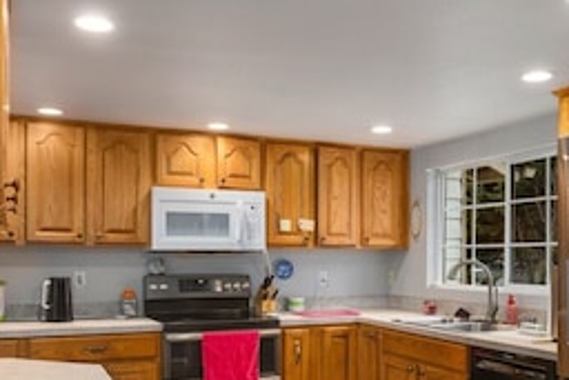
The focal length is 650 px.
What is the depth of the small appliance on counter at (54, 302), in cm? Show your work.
Endpoints: (56, 275), (56, 322)
True size ≈ 29.3 cm
Apparent size = 322 − 275 = 47 px
Distance from the camera = focal length × true size ÷ apparent size = 650 × 29.3 ÷ 47 = 405.2 cm
